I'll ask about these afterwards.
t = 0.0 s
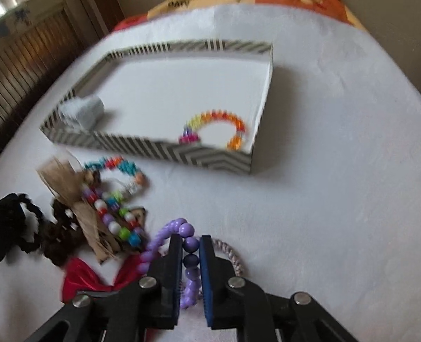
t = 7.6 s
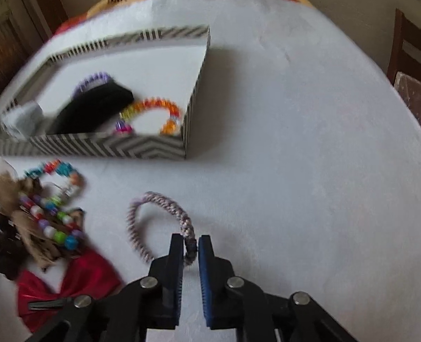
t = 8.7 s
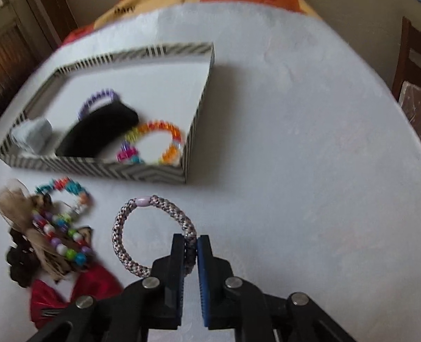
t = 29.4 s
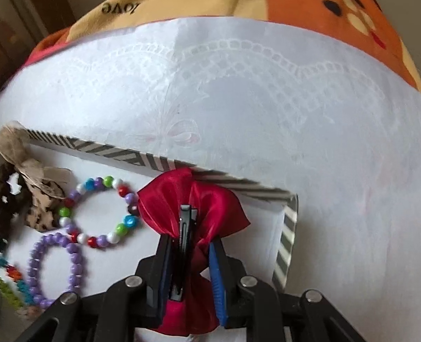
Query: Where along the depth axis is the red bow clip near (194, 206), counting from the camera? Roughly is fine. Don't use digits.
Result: twelve centimetres
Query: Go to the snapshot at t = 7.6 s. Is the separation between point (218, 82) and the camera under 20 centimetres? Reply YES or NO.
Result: NO
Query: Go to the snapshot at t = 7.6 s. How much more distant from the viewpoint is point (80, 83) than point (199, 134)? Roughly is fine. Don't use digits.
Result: seven centimetres
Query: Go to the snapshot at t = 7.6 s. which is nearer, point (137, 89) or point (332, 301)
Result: point (332, 301)
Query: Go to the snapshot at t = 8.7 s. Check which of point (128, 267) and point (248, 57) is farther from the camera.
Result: point (248, 57)
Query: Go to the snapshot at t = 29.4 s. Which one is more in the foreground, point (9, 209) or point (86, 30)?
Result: point (9, 209)
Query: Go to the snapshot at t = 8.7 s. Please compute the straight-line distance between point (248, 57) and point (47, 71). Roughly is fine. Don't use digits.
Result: forty-seven centimetres
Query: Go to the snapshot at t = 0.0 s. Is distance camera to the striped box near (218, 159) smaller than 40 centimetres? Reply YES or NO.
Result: YES
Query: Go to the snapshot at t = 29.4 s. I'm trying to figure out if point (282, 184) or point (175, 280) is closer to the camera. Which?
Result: point (175, 280)
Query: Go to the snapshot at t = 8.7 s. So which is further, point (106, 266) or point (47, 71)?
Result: point (47, 71)
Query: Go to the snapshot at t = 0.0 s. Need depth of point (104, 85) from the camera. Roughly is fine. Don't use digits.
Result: thirty-five centimetres
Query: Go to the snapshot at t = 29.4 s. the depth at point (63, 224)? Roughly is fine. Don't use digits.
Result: fifteen centimetres
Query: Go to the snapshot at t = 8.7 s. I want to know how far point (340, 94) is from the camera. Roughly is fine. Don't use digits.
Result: twenty-seven centimetres
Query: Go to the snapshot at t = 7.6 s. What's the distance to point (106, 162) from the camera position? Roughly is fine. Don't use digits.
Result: nineteen centimetres
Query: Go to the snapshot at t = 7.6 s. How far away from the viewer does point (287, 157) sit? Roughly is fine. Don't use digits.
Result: nineteen centimetres
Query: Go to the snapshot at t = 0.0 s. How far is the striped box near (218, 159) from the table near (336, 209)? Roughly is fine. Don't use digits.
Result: twelve centimetres
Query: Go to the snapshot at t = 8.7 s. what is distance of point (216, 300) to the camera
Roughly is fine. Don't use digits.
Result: seven centimetres
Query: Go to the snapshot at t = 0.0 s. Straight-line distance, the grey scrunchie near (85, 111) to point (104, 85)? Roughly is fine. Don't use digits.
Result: thirteen centimetres
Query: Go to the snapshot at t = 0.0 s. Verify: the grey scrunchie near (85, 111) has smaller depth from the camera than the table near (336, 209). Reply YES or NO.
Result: NO
